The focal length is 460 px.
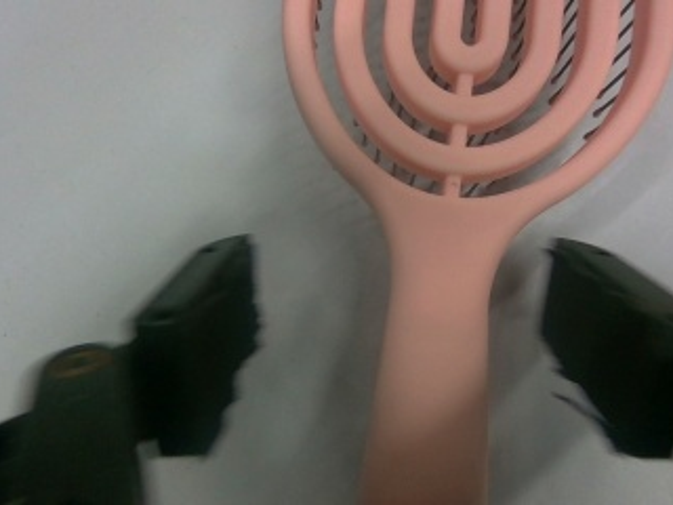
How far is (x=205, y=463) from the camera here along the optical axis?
11.8 cm

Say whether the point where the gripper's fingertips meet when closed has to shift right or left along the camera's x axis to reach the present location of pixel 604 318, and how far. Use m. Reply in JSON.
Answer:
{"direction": "right", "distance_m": 0.028}

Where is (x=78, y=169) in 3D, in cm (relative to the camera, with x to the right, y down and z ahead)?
(-7.6, -2.5, 13.8)

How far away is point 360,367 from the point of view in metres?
0.11

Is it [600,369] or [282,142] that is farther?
[282,142]

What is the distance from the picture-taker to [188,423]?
0.229 feet

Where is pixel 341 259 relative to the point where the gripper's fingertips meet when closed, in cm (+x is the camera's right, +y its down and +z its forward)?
(-1.3, -0.6, 0.5)

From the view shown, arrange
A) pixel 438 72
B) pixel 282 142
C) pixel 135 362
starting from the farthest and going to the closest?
pixel 282 142 > pixel 438 72 > pixel 135 362

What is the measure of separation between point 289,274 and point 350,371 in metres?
0.03

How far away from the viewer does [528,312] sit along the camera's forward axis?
0.348 ft

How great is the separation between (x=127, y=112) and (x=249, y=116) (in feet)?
0.13

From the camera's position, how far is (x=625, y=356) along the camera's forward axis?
66mm

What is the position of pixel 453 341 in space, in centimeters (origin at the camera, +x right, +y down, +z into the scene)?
(2.2, 1.7, 8.5)

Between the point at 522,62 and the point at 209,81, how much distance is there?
8.7 cm

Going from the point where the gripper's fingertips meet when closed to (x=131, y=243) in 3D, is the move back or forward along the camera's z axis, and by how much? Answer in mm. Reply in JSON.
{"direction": "forward", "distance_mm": 18}

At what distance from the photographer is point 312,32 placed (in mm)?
89

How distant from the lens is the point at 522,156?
0.09 metres

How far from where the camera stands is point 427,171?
90 millimetres

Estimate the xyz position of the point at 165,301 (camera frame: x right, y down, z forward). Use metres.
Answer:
(-0.027, 0.008, 0.073)

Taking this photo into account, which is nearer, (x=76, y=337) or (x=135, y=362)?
(x=135, y=362)

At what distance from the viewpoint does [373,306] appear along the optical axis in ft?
0.37

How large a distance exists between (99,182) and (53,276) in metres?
0.03

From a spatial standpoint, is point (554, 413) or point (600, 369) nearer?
point (600, 369)

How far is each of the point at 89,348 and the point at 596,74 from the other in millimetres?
98

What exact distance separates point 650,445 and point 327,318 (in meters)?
0.07

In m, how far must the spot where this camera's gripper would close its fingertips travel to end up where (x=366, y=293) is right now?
0.008

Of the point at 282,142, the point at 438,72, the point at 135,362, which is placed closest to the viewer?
the point at 135,362
